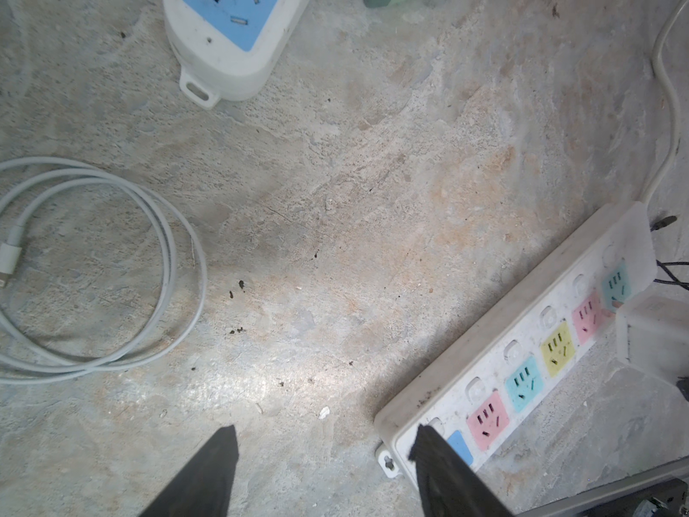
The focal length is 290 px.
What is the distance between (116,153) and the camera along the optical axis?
141 millimetres

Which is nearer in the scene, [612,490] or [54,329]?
[54,329]

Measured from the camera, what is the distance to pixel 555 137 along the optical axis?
264 millimetres

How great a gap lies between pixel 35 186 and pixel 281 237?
118 millimetres

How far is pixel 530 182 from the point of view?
25.8cm

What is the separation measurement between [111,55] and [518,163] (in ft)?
0.917

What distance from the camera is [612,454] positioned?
34.6cm

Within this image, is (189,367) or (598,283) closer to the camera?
(189,367)

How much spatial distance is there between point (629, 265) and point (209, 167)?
1.169 feet

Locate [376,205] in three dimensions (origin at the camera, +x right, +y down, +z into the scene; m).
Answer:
(0.021, -0.033, 0.201)

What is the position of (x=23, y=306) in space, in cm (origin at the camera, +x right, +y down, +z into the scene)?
(-15.5, 2.1, 13.0)

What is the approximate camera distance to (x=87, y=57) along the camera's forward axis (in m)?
0.135

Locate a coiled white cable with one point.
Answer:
(61, 269)

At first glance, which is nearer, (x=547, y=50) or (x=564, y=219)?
(x=547, y=50)

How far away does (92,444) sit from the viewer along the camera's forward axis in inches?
5.69

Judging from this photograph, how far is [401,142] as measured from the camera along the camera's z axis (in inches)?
8.08

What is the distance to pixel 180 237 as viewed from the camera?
6.10 inches

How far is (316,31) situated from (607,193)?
0.305 metres
